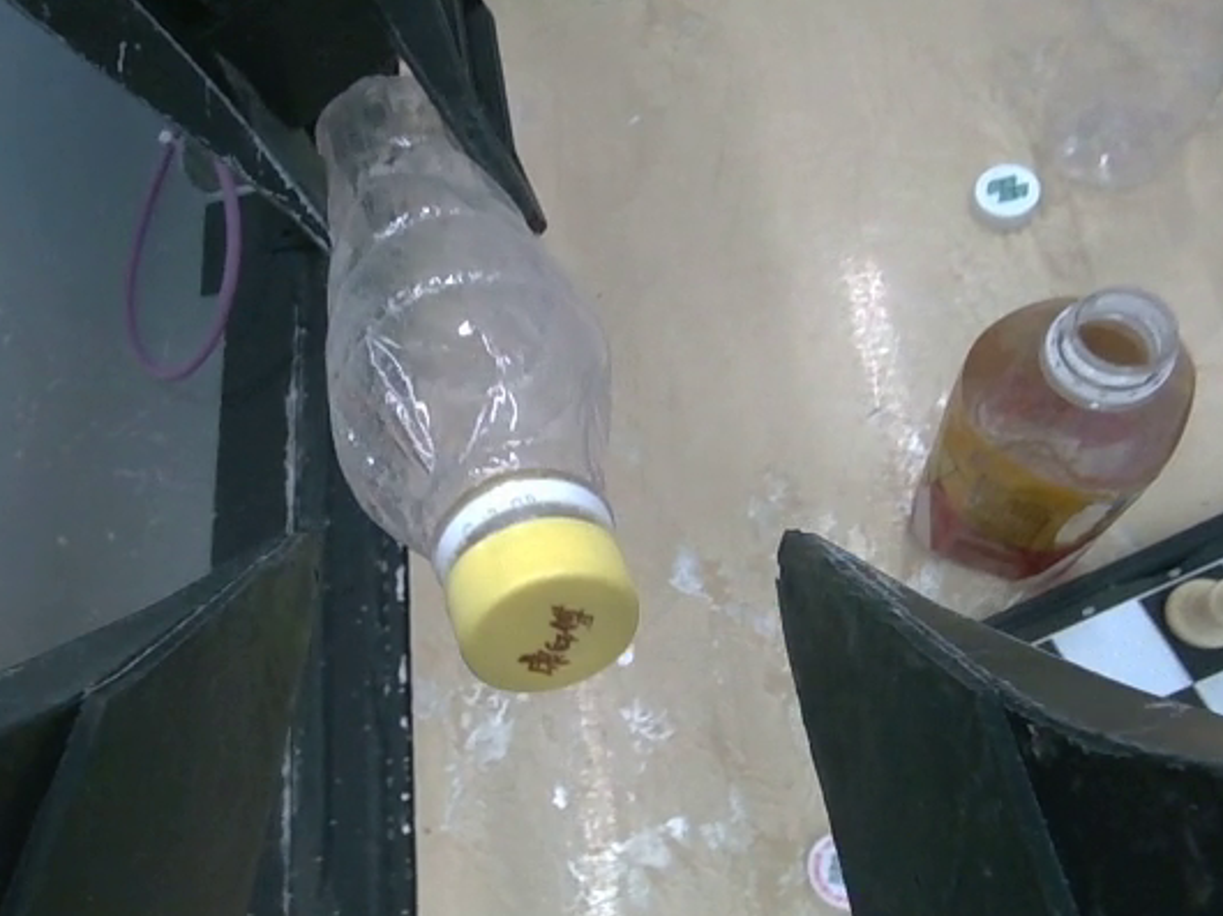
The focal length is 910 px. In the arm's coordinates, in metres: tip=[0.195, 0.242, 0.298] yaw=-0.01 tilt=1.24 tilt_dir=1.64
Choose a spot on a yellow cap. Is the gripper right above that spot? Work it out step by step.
Yellow cap: pixel (541, 594)
Where the gripper would land: (542, 554)
Gap right in the picture ≈ 0.002 m
Gap up in the picture ≈ -0.009 m
Picture right, in the arm's axes = (cos(yaw), sin(yaw)) = (cos(-0.01), sin(-0.01)) = (1.000, -0.010)
Picture up, in the arm's axes = (-sin(yaw), cos(yaw)) = (0.010, 1.000)
Move = gap right × picture right + gap up × picture up = 0.002 × (1.000, -0.010) + (-0.009) × (0.010, 1.000) = (0.002, -0.009) m
Target = tip + move = (0.195, 0.242) + (0.002, -0.009) = (0.197, 0.233) m
Length of the move = √(0.002² + (-0.009)²) = 0.009 m
Lined up (within 0.02 m)? 0.009 < 0.02, so yes
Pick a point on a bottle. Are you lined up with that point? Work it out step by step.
Bottle: pixel (469, 356)
Where the gripper would land: (542, 554)
Gap right in the picture ≈ -0.013 m
Gap up in the picture ≈ 0.036 m
Picture right, in the arm's axes = (cos(yaw), sin(yaw)) = (cos(-0.01), sin(-0.01)) = (1.000, -0.010)
Picture up, in the arm's axes = (-sin(yaw), cos(yaw)) = (0.010, 1.000)
Move = gap right × picture right + gap up × picture up = -0.013 × (1.000, -0.010) + 0.036 × (0.010, 1.000) = (-0.013, 0.036) m
Target = tip + move = (0.195, 0.242) + (-0.013, 0.036) = (0.182, 0.278) m
Length of the move = √((-0.013)² + 0.036²) = 0.038 m
Lined up (within 0.02 m)? 0.038 ≥ 0.02, so no
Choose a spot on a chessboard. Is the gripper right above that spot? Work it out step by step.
Chessboard: pixel (1099, 621)
Where the gripper would land: (542, 554)
Gap right in the picture ≈ 0.158 m
Gap up in the picture ≈ 0.023 m (measured in the arm's xy plane; from this camera angle, the point appears below the landing spot)
Picture right, in the arm's axes = (cos(yaw), sin(yaw)) = (cos(-0.01), sin(-0.01)) = (1.000, -0.010)
Picture up, in the arm's axes = (-sin(yaw), cos(yaw)) = (0.010, 1.000)
Move = gap right × picture right + gap up × picture up = 0.158 × (1.000, -0.010) + 0.023 × (0.010, 1.000) = (0.158, 0.021) m
Target = tip + move = (0.195, 0.242) + (0.158, 0.021) = (0.353, 0.263) m
Length of the move = √(0.158² + 0.021²) = 0.159 m
Lined up (within 0.02 m)? 0.159 ≥ 0.02, so no
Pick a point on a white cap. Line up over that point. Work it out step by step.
White cap: pixel (1007, 190)
Where the gripper would land: (542, 554)
Gap right in the picture ≈ 0.158 m
Gap up in the picture ≈ 0.227 m
Picture right, in the arm's axes = (cos(yaw), sin(yaw)) = (cos(-0.01), sin(-0.01)) = (1.000, -0.010)
Picture up, in the arm's axes = (-sin(yaw), cos(yaw)) = (0.010, 1.000)
Move = gap right × picture right + gap up × picture up = 0.158 × (1.000, -0.010) + 0.227 × (0.010, 1.000) = (0.160, 0.225) m
Target = tip + move = (0.195, 0.242) + (0.160, 0.225) = (0.355, 0.467) m
Length of the move = √(0.160² + 0.225²) = 0.276 m
Lined up to begin with (within 0.02 m)? 0.276 ≥ 0.02, so no
